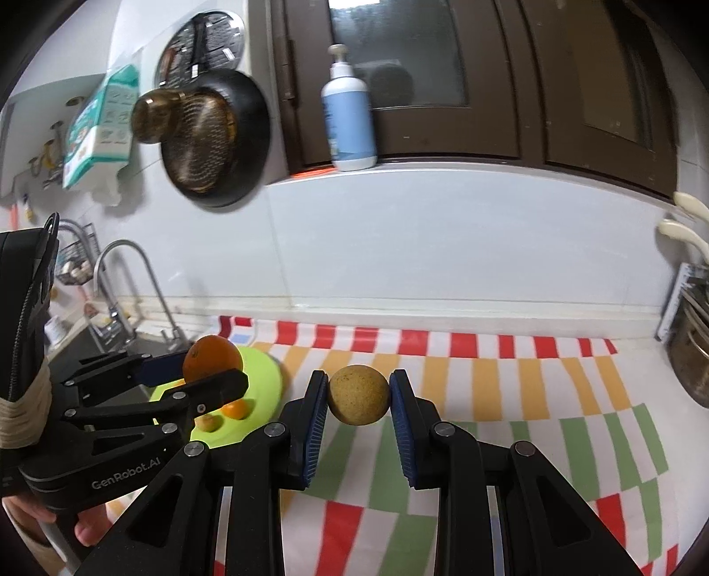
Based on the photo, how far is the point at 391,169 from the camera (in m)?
0.31

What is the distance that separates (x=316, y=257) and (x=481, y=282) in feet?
0.80

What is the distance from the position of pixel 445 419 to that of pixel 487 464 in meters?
0.24

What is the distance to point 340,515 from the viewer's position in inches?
7.80

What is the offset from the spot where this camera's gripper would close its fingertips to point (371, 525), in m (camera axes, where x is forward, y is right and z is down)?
(0.057, 0.010, 0.161)

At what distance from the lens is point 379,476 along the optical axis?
0.23m

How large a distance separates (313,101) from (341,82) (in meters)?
0.09

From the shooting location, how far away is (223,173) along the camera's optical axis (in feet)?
1.03

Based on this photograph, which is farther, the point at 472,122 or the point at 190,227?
the point at 190,227

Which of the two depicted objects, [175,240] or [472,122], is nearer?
[472,122]

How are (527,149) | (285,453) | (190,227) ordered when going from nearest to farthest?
(285,453) → (527,149) → (190,227)

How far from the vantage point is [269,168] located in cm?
35.4

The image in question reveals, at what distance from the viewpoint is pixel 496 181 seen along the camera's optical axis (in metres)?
0.28

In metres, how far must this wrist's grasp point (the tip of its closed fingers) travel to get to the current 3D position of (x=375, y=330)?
0.29

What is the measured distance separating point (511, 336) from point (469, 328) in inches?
2.69

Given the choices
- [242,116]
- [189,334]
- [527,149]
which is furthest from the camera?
[189,334]

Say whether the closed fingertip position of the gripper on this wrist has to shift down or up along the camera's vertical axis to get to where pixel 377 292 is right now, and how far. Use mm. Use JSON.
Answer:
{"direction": "up", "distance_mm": 56}

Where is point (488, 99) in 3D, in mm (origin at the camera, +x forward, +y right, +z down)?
(277, 186, -296)

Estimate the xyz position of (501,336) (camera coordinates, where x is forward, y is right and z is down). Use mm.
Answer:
(370, 215, 48)

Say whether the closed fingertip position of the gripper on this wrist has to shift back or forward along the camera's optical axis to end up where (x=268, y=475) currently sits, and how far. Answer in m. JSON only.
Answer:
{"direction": "back", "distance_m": 0.071}

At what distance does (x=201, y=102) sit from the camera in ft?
0.82

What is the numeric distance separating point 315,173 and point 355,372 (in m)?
0.34

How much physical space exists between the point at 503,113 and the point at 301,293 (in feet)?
1.41

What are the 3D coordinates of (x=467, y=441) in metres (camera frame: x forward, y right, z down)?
(0.070, 0.033, 0.041)

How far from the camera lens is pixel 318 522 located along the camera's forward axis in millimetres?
192

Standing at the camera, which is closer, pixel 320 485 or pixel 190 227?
pixel 320 485

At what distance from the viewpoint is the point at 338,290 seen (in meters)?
0.42
